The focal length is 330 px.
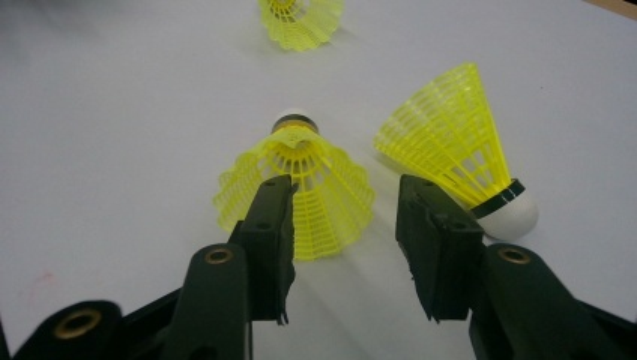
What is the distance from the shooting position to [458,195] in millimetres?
156

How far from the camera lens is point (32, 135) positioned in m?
0.195

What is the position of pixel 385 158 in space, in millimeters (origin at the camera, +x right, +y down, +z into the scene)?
(40, -13, 193)

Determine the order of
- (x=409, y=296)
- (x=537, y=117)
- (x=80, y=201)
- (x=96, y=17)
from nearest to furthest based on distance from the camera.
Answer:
(x=409, y=296)
(x=80, y=201)
(x=537, y=117)
(x=96, y=17)

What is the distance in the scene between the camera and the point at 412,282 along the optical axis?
15.0 cm

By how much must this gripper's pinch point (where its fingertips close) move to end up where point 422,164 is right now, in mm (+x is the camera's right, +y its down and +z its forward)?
(42, -14, 46)

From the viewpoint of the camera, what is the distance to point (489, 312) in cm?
6.4

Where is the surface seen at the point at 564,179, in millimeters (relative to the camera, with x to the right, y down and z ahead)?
(144, 0, 189)

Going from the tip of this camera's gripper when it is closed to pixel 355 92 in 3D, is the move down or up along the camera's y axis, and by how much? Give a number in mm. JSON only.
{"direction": "up", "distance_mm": 68}

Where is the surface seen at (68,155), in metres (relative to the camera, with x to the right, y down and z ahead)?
(-0.144, -0.014, 0.187)

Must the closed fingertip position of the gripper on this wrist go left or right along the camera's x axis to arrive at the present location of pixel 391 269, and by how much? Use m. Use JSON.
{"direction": "right", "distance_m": 0.026}

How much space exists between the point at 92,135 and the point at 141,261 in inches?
3.78

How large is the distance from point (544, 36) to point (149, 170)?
1.085 ft

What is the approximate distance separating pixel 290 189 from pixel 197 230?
0.085m

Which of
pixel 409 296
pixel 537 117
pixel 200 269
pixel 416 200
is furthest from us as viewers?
pixel 537 117

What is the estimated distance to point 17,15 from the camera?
273 mm

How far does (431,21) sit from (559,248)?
21.9cm

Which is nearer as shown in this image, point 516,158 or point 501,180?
point 501,180

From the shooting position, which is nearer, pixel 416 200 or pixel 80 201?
pixel 416 200

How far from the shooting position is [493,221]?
5.91 inches

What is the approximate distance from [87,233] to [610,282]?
9.92 inches

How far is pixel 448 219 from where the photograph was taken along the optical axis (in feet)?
0.245

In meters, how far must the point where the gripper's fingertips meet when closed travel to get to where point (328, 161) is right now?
0.055

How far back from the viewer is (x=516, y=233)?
0.150 m

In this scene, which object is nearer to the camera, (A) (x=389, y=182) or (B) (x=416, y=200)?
(B) (x=416, y=200)

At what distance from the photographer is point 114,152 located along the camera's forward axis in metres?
0.190

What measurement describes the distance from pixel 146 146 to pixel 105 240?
0.200ft
